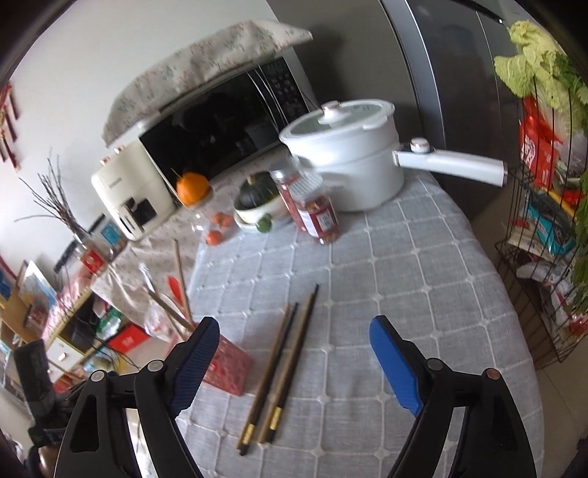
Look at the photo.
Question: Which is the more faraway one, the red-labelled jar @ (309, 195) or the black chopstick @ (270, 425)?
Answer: That would be the red-labelled jar.

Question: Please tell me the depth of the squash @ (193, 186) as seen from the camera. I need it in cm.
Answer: The squash @ (193, 186) sits about 45.1 cm away.

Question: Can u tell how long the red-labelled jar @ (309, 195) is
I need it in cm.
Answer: Best guess, 12.9 cm.

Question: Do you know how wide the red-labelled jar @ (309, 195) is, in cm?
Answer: Something like 5.4 cm.

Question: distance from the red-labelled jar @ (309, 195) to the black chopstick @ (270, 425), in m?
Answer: About 0.329 m apart.

